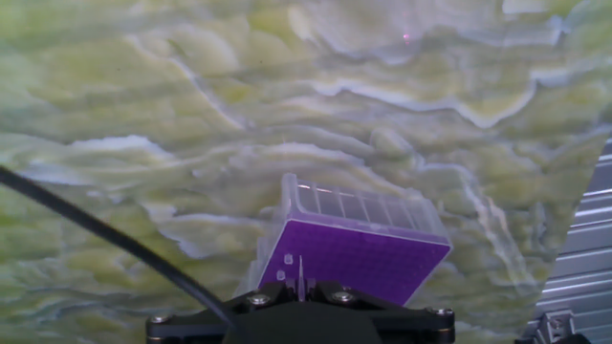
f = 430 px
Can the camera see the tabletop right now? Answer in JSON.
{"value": true}
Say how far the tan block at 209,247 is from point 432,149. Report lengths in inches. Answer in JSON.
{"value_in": null}
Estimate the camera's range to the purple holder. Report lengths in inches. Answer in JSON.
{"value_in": 11.7}
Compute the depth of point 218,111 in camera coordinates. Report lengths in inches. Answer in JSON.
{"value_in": 10.3}
